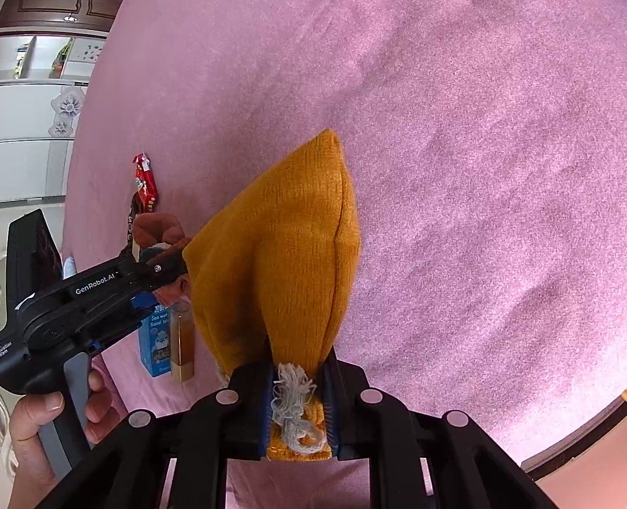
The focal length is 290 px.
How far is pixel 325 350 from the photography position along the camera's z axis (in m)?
0.098

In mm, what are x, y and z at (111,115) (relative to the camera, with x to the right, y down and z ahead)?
(-542, -396, 571)

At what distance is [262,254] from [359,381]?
54mm

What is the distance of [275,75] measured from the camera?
230 mm

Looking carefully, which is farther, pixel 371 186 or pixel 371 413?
pixel 371 186

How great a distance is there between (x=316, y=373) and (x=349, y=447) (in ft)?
0.125

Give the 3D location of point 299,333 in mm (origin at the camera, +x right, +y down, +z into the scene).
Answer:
(-5, 27, 96)

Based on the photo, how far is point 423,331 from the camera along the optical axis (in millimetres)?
171

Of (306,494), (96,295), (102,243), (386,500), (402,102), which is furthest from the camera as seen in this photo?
(102,243)

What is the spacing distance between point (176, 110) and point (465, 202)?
15.42 inches

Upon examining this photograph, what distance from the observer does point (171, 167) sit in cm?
35.8

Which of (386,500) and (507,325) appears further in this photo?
(507,325)

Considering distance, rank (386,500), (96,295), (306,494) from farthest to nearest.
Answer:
(306,494)
(96,295)
(386,500)

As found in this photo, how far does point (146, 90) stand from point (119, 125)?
170 mm

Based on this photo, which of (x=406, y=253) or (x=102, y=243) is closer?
(x=406, y=253)

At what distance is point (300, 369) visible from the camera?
9.6cm

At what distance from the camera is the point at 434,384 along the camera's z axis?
16.4 centimetres

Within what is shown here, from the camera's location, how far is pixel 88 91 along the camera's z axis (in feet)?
3.087

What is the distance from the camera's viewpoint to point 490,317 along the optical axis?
0.143 metres

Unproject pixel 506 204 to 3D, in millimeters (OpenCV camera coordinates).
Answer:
(110, -30, 134)

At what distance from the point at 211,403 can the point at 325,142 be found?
0.306 feet

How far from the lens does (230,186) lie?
0.913 feet

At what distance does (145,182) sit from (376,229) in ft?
1.225
